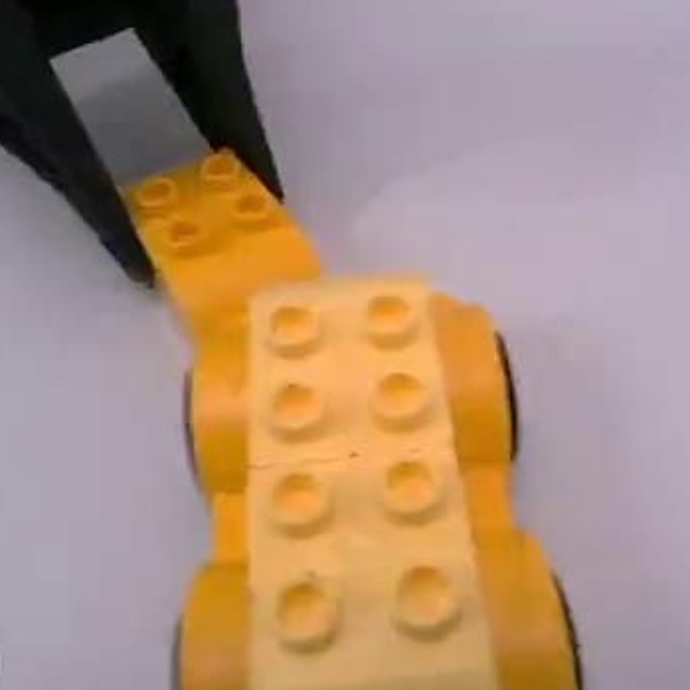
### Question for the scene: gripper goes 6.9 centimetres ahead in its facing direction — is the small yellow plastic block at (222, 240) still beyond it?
Yes

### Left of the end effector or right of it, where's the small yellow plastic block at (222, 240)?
Left

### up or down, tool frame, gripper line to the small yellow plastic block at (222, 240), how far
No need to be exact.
Up 2 centimetres

